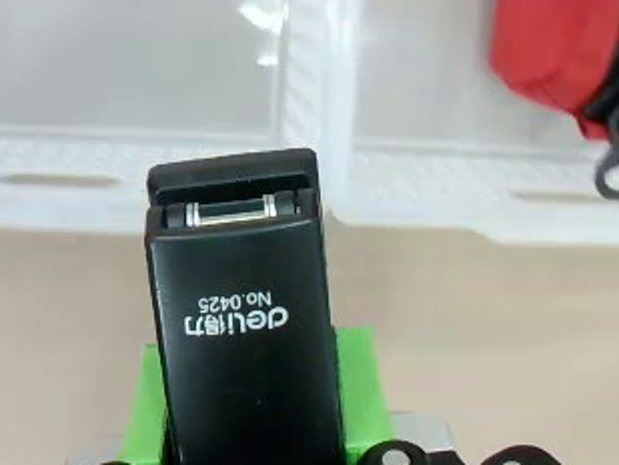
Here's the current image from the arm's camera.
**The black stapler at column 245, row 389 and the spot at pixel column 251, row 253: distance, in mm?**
22 mm.

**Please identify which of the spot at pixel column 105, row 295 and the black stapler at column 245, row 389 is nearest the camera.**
The black stapler at column 245, row 389.

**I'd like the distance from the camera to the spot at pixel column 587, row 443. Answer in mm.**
433 mm.

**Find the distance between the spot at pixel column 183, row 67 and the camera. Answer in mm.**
322 mm.

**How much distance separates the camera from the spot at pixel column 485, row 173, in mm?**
331 mm.

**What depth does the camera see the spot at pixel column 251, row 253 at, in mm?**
113 mm.

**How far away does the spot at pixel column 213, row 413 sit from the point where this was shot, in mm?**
114 mm.

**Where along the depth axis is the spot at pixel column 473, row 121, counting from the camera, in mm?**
349 mm.

